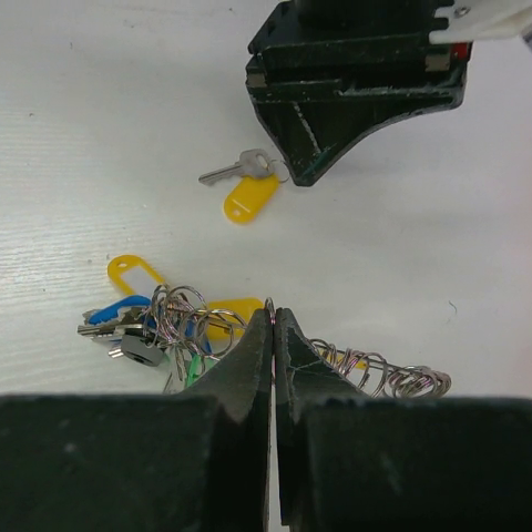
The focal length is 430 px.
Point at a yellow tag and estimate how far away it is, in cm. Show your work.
Location: (247, 200)
Opposite edges: (238, 185), (262, 206)
Apparent span = √((262 − 238)² + (206 − 185)²) = 32 px
Physical span ≈ 2.1 cm
Depth = focal length × physical span / apparent span = 430 × 2.1 / 32 = 28.2 cm
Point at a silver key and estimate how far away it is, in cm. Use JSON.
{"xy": [254, 163], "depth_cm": 29.9}
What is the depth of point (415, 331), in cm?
30.7
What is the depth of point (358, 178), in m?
0.33
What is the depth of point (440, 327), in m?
0.31
